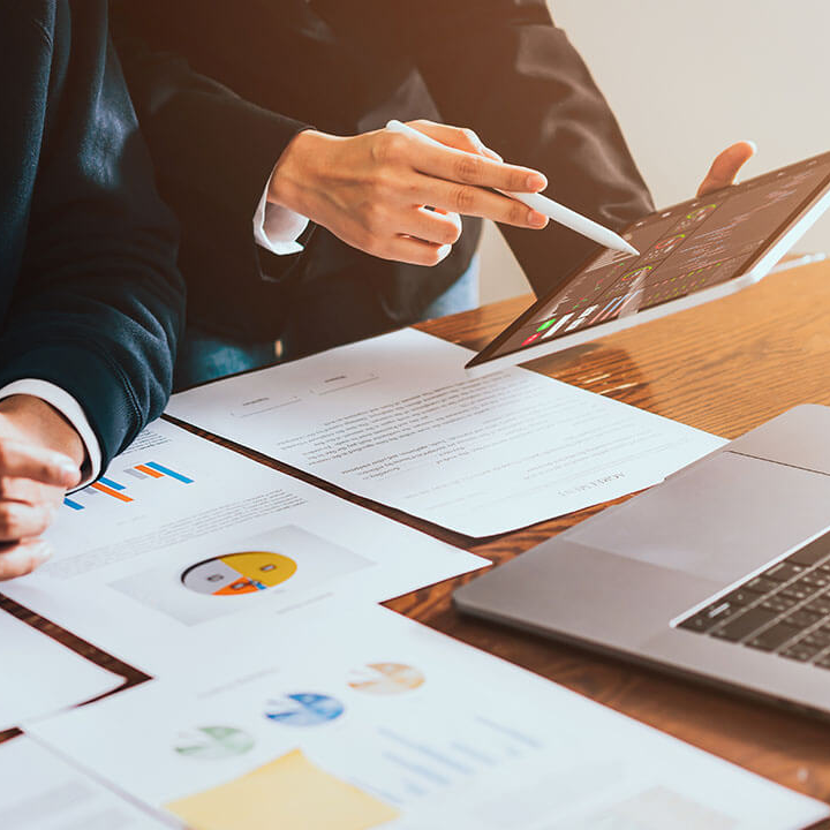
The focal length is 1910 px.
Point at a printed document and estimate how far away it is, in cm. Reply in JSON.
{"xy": [443, 431], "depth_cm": 116.0}
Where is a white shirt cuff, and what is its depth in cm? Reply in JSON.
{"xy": [67, 413], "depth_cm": 105.9}
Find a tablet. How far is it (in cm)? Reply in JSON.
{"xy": [681, 257], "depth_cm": 115.3}
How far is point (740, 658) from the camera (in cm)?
85.2
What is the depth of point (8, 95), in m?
1.195
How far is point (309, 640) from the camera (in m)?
0.904
